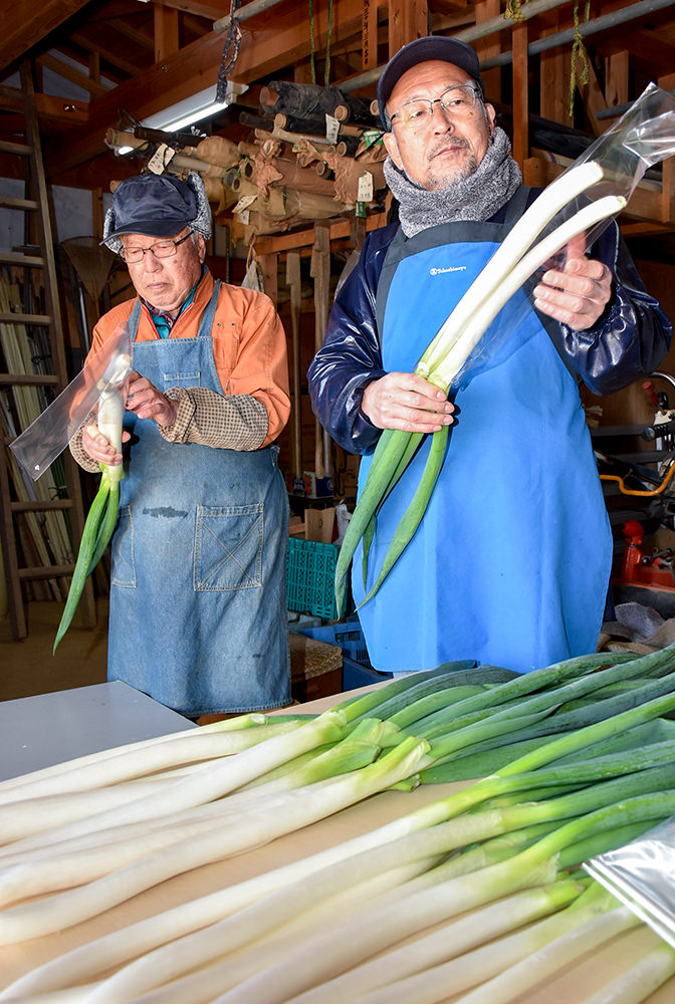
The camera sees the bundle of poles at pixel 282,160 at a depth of 386 cm.
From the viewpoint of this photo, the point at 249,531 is 279 cm away.
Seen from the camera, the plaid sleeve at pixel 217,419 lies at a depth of 258 cm.
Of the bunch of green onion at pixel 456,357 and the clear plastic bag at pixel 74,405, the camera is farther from the clear plastic bag.
